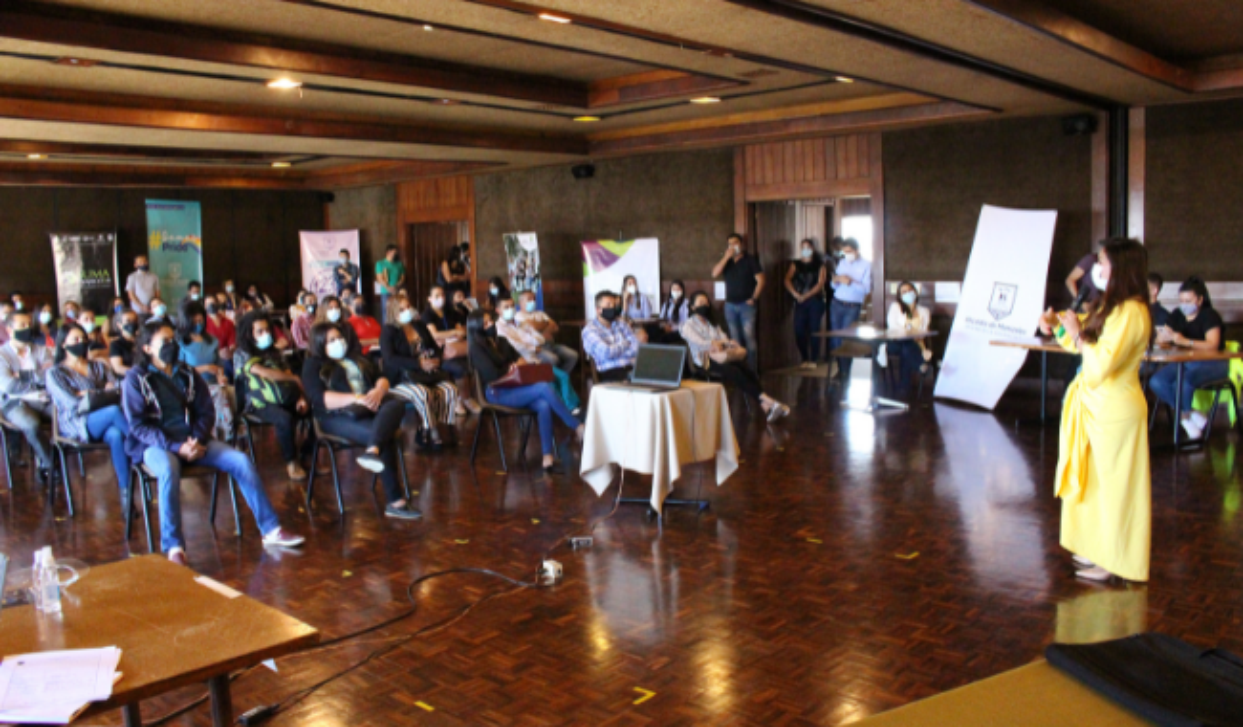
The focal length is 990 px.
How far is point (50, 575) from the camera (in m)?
2.488
